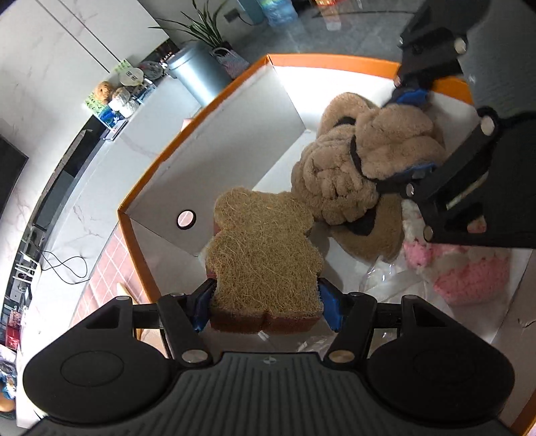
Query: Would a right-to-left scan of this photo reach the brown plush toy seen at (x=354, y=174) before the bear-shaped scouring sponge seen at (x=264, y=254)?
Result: yes
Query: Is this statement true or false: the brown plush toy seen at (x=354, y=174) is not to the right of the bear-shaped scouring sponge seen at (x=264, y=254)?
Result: false
